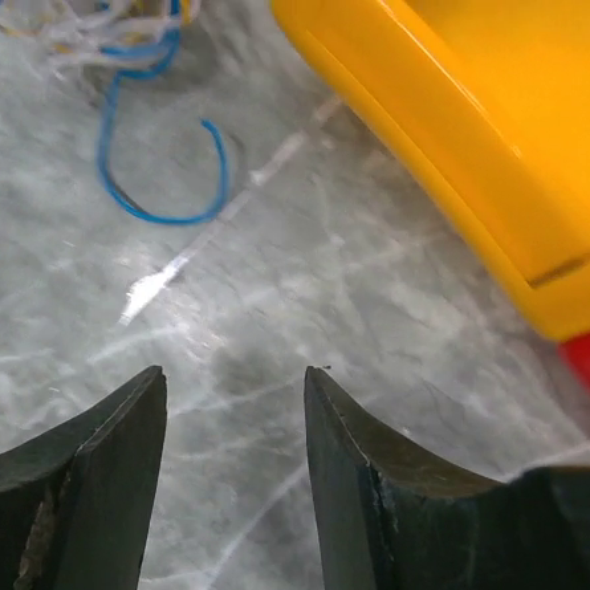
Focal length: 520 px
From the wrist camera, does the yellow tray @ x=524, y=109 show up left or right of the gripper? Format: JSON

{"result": "right"}

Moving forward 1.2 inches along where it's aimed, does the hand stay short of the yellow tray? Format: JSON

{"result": true}

